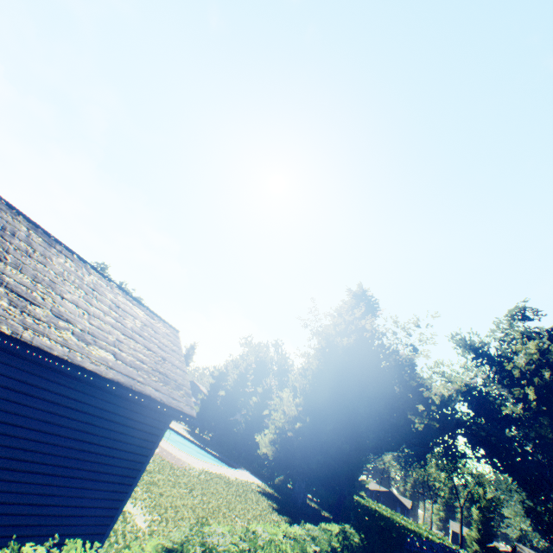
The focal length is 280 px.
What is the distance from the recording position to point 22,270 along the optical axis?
5.71m

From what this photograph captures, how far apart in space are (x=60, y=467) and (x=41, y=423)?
44.3 inches

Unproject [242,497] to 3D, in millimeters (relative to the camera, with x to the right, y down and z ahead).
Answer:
(-2260, 14621, 18312)

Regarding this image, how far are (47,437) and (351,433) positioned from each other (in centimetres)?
2635

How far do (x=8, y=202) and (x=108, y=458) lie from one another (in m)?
6.46

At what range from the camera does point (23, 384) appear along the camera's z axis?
5059 mm

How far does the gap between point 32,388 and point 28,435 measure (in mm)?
885

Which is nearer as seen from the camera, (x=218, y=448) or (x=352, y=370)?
(x=352, y=370)

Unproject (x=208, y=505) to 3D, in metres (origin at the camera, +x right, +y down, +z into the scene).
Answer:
(-3.39, 11.42, 13.82)

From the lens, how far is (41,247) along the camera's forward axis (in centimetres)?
669

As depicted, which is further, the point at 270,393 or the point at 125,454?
the point at 270,393

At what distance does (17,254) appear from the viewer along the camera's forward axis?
5.87 meters

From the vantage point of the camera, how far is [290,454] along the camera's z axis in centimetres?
2573

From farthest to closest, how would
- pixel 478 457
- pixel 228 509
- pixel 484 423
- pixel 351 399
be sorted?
pixel 484 423, pixel 478 457, pixel 351 399, pixel 228 509

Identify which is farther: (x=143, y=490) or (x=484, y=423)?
(x=484, y=423)

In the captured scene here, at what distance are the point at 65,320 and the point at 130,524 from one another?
726cm

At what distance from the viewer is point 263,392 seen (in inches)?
1718

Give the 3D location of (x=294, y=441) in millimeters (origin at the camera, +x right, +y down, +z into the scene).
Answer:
(1709, 15878, 26672)

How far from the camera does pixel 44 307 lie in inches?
223

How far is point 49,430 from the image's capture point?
5.45 metres

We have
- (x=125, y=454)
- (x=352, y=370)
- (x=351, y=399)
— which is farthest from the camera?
(x=351, y=399)

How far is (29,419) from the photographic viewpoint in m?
5.18

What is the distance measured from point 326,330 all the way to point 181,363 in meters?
27.1
